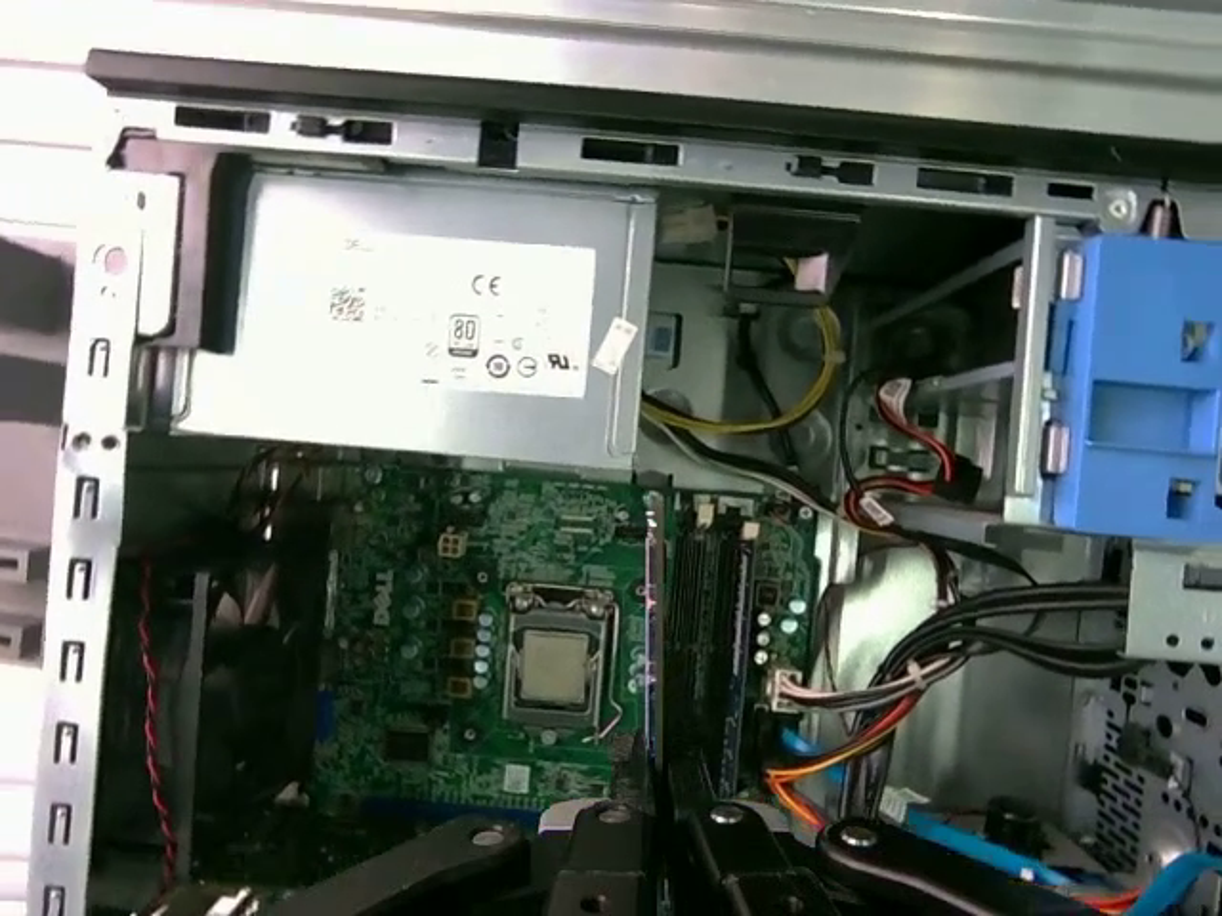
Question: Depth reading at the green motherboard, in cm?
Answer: 35.0 centimeters

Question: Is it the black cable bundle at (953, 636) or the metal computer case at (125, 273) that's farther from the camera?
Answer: the black cable bundle

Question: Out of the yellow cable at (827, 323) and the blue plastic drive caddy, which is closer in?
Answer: the blue plastic drive caddy

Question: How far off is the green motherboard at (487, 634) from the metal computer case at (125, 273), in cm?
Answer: 21.0 centimeters

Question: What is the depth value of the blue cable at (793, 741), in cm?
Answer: 32.9 centimeters

